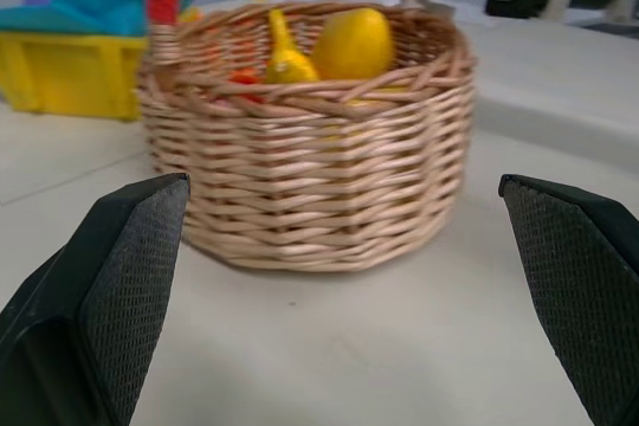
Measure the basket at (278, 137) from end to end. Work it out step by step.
True size: about 17.8 cm
Edge pixels: (148, 137), (468, 137)
Size in pixels = 468 - 148 = 320 px
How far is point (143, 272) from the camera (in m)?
0.077
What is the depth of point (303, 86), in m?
0.210
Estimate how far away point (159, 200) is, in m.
0.084
